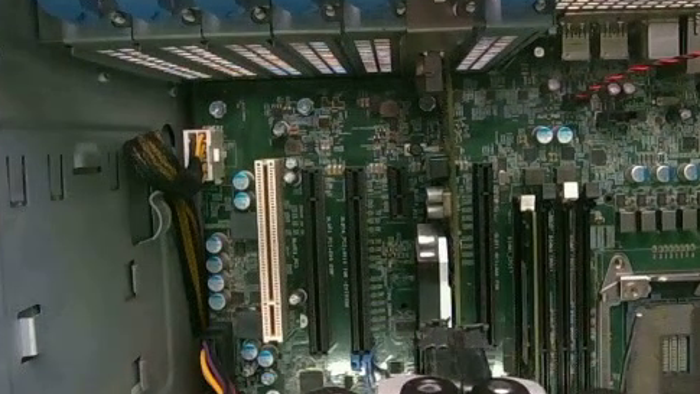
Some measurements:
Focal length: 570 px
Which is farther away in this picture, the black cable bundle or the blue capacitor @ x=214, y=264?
The blue capacitor.

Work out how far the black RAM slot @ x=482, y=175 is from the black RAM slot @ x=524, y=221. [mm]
About 30mm.

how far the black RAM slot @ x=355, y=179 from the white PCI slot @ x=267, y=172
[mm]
About 41mm.

